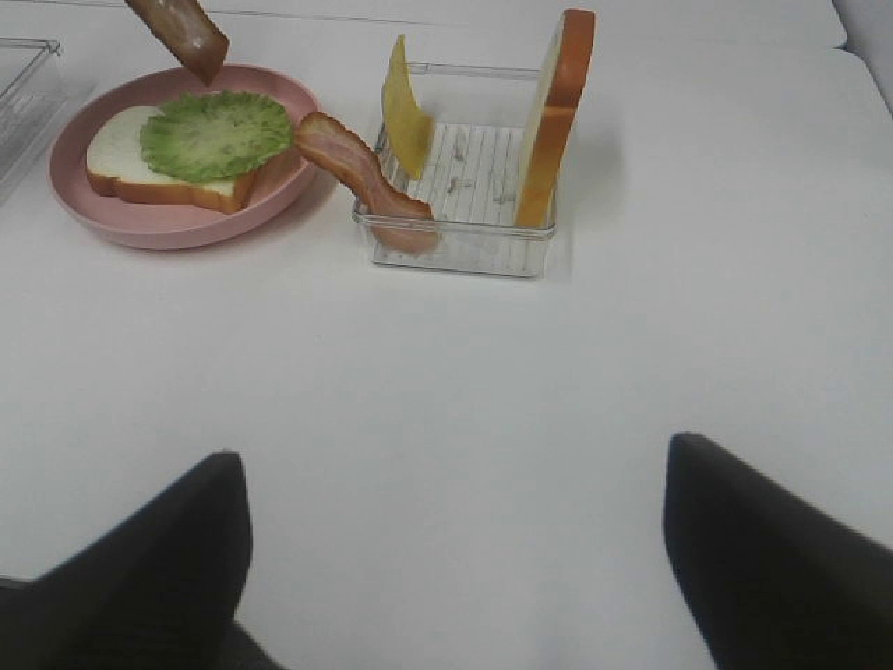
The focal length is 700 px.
Measured against the bacon located at (324,140), the slice located at (565,66) falls to the right in the image.
best vertical move in the frame to get away from the slice located at (565,66): down
